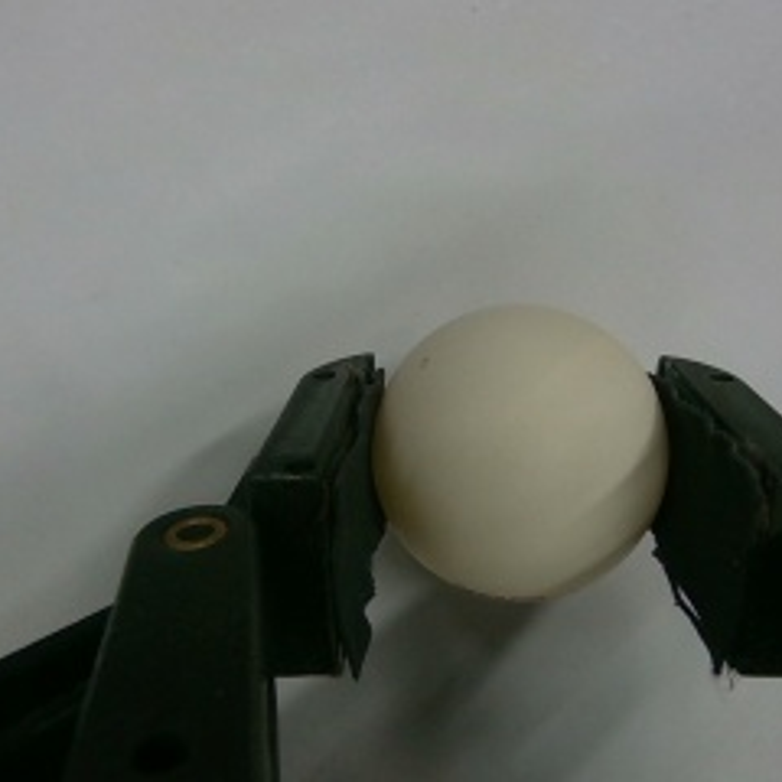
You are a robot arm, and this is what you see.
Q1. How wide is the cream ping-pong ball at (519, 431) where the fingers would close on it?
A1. 3.4 centimetres wide.

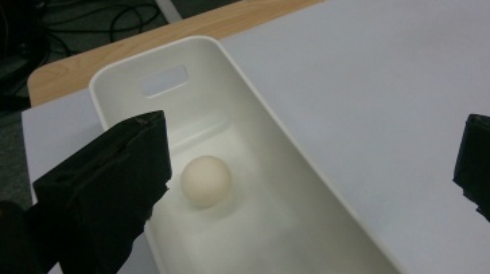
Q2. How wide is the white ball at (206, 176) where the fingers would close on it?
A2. 3.8 centimetres wide.

